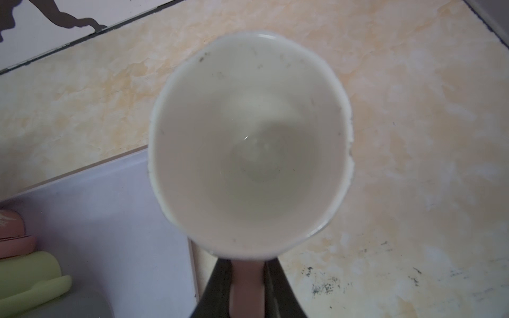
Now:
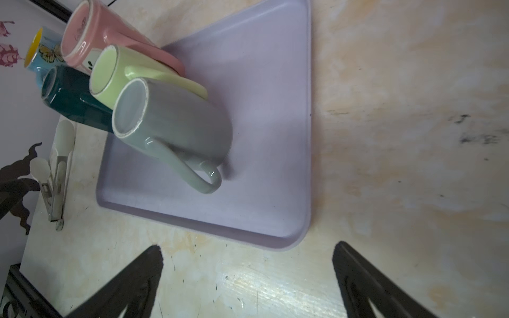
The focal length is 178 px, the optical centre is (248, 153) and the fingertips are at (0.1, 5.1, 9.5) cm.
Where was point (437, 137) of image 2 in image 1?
[298, 291]
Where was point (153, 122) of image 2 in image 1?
out of view
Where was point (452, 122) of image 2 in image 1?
[304, 275]
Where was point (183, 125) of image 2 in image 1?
out of view
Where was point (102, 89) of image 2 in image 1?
out of view
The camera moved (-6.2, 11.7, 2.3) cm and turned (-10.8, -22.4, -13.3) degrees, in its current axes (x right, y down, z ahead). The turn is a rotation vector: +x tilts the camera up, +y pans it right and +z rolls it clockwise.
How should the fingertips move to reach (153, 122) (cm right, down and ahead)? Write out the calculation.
Same point in image 1: out of view, so can't triangulate
Depth ≈ 14.8 cm
Right of the camera ≈ -7.8 cm
Down from the camera ≈ -2.4 cm
Offset = (right, down, depth) - fingertips = (-7.8, -2.4, 14.8) - (0.1, 5.1, 9.5) = (-7.9, -7.5, 5.3) cm
Between the fingers? no
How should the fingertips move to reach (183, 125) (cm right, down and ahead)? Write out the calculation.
Same point in image 1: out of view, so can't triangulate
Depth ≈ 16.5 cm
Right of the camera ≈ -6.0 cm
Down from the camera ≈ -2.4 cm
Offset = (right, down, depth) - fingertips = (-6.0, -2.4, 16.5) - (0.1, 5.1, 9.5) = (-6.1, -7.5, 7.0) cm
Between the fingers? no
